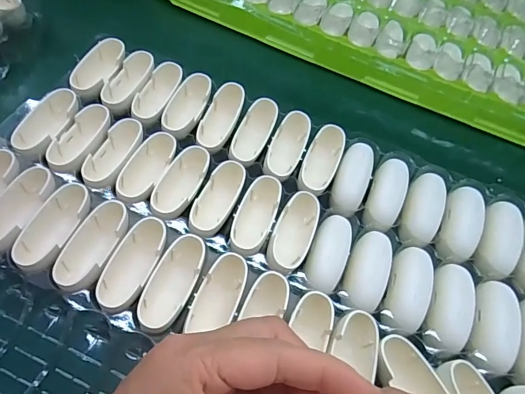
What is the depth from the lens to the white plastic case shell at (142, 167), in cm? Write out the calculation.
Edges: (167, 133), (123, 201)
Physical span across the view ≈ 6.4 cm
Apparent span = √((167 - 123)² + (201 - 133)²) = 81 px
Focal length ≈ 400 px
Depth = focal length · physical span / apparent span = 400 · 6.4 / 81 = 31.6 cm
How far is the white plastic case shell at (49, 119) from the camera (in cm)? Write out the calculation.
Edges: (74, 92), (17, 152)
Physical span across the view ≈ 6.8 cm
Apparent span = √((74 - 17)² + (152 - 92)²) = 83 px
Depth = focal length · physical span / apparent span = 400 · 6.8 / 83 = 32.8 cm
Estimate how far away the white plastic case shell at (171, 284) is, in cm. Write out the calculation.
Edges: (198, 236), (145, 331)
Physical span across the view ≈ 7.4 cm
Apparent span = √((198 - 145)² + (331 - 236)²) = 109 px
Depth = focal length · physical span / apparent span = 400 · 7.4 / 109 = 27.2 cm
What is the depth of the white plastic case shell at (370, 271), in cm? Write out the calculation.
Edges: (380, 232), (356, 309)
Physical span across the view ≈ 5.9 cm
Apparent span = √((380 - 356)² + (309 - 232)²) = 81 px
Depth = focal length · physical span / apparent span = 400 · 5.9 / 81 = 29.1 cm
